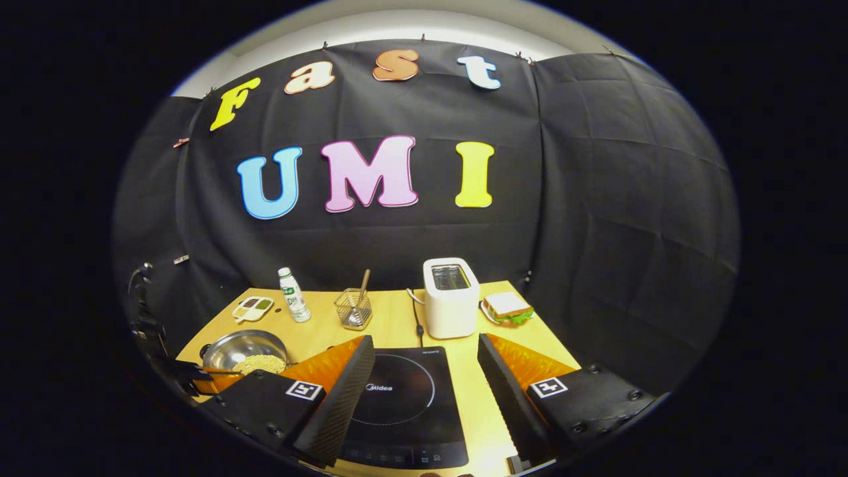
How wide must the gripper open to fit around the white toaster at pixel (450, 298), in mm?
131 mm

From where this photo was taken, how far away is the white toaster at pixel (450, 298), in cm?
46.7 cm

